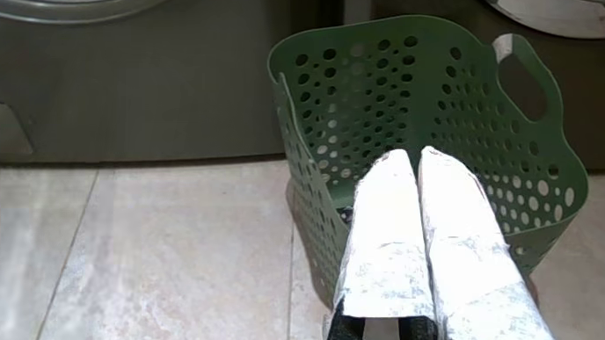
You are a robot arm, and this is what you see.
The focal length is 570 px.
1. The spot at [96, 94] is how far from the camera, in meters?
about 0.896 m
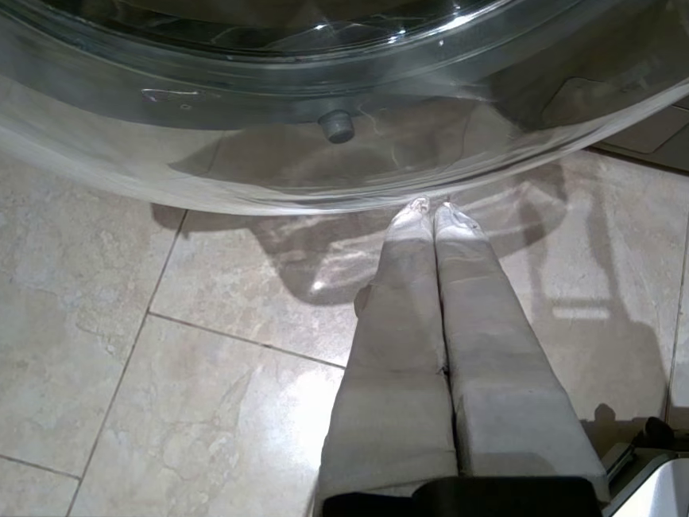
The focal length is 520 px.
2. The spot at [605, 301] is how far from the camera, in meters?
about 0.672 m
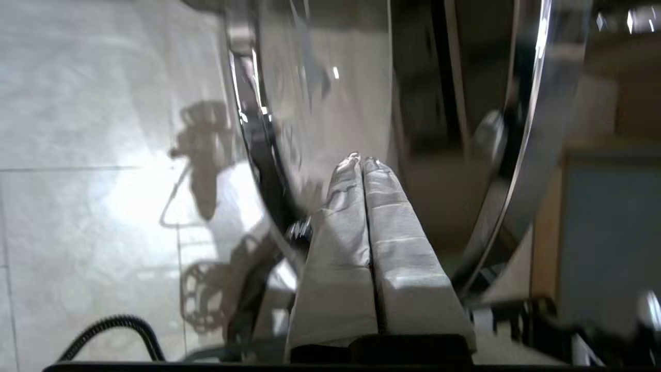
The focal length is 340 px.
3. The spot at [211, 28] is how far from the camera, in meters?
about 0.863 m
